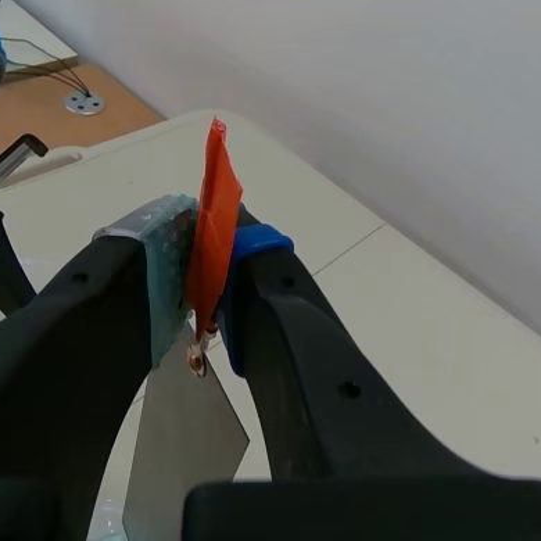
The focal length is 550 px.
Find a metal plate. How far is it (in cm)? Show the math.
Pixel: (85, 104)
Opposite edges: (64, 103), (104, 103)
Size in pixels = 104 - 64 = 40 px
Actual size ≈ 7.5 cm
Depth = focal length * actual size / size in pixels = 550 * 7.5 / 40 = 103.1 cm
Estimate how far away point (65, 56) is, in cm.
113.5
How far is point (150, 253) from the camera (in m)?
0.11
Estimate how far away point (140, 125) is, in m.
1.03
